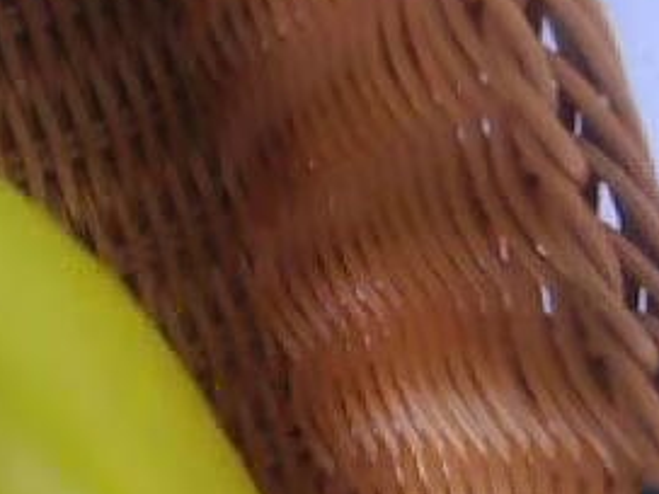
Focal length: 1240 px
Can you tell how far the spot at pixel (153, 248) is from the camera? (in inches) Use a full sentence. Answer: The range from the camera to the spot at pixel (153, 248) is 8.2 inches.
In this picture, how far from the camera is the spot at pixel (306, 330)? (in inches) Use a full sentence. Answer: The z-distance from the camera to the spot at pixel (306, 330) is 8.0 inches.
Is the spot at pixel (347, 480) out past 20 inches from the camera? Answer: No
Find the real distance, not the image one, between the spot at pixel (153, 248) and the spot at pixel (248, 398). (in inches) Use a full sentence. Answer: Measured point to point, the spot at pixel (153, 248) and the spot at pixel (248, 398) are 1.2 inches apart.
